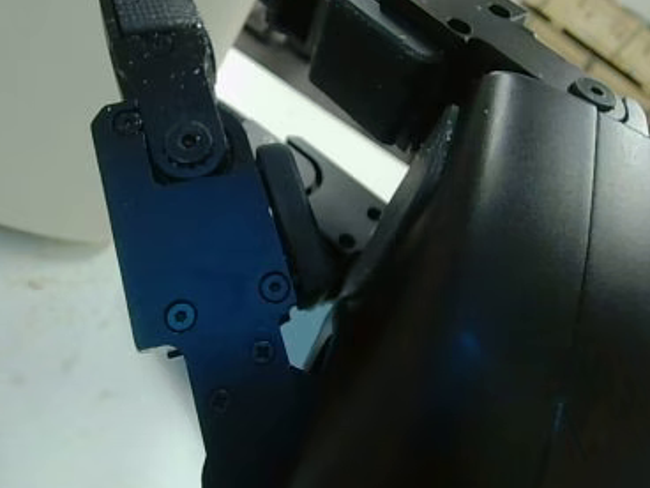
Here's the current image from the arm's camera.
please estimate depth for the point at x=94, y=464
Estimated at 17.0cm.
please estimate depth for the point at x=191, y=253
Estimated at 7.4cm.
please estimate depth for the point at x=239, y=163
Estimated at 7.7cm.
